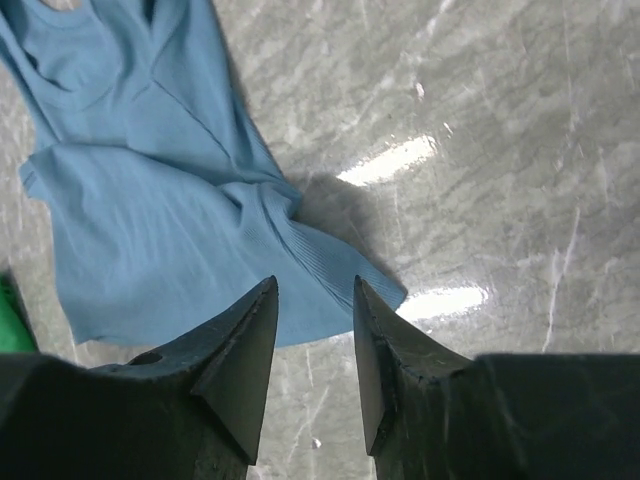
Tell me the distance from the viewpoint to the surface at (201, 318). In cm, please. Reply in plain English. In camera coordinates, the surface at (201, 318) has a depth of 34.6 cm.
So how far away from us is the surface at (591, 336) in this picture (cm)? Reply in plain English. Measured from the camera, the surface at (591, 336) is 19.3 cm away.
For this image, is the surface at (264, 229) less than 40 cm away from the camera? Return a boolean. True
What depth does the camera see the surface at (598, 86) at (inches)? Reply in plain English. The range from the camera to the surface at (598, 86) is 6.8 in.
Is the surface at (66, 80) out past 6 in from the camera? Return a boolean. True
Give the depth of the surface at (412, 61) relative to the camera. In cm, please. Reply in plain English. The surface at (412, 61) has a depth from the camera of 21.1 cm.
